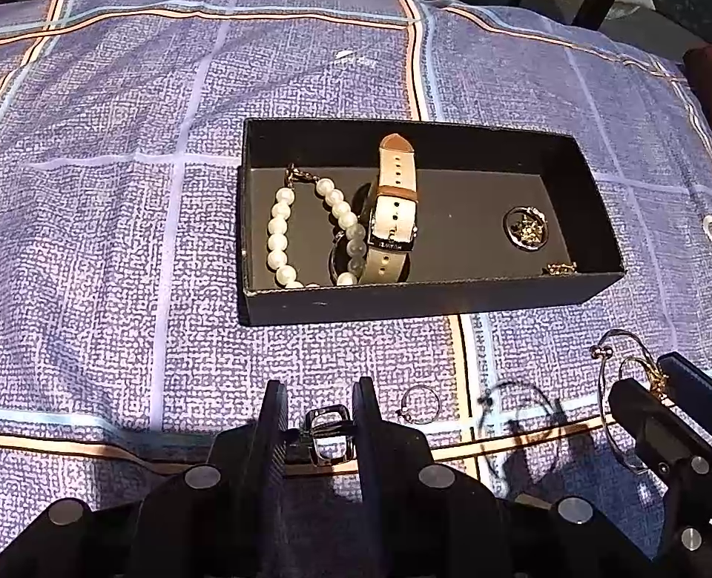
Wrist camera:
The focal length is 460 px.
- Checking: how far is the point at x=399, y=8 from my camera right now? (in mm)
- Approximately 339 mm.
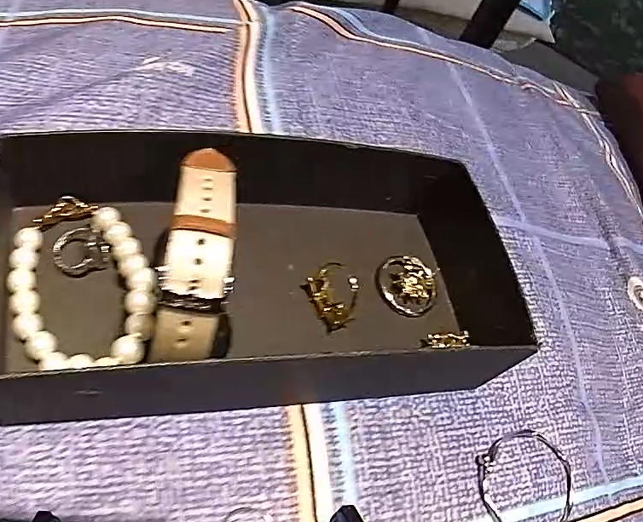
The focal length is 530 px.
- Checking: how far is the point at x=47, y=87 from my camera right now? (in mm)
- Approximately 227 mm.
